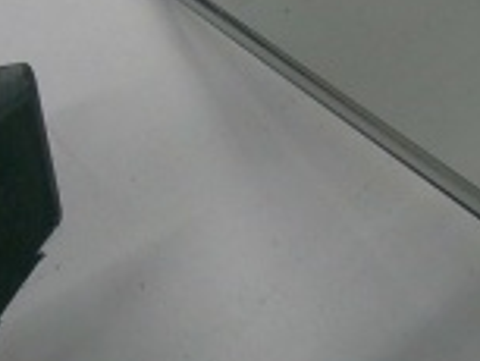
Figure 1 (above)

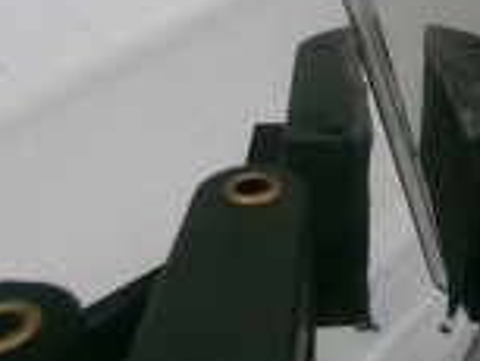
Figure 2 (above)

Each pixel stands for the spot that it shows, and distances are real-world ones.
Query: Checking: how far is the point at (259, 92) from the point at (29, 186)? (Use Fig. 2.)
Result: ~0.069 m
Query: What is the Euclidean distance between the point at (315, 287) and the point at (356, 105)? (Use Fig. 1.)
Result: About 0.040 m apart.
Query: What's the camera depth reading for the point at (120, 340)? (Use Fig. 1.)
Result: Looks like 0.112 m.
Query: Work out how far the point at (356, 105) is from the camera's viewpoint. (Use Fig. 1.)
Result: Maybe 0.137 m.
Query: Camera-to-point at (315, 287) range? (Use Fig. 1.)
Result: The depth is 0.119 m.
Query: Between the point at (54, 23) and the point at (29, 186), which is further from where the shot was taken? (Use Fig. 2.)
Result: Probably the point at (54, 23).
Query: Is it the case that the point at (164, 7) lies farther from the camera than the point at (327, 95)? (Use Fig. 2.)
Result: yes
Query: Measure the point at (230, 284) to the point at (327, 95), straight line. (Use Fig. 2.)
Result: Just about 0.036 m.
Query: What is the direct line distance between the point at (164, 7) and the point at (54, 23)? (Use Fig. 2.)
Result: About 0.035 m.
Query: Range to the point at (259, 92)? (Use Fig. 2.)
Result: I'd estimate 0.210 m.
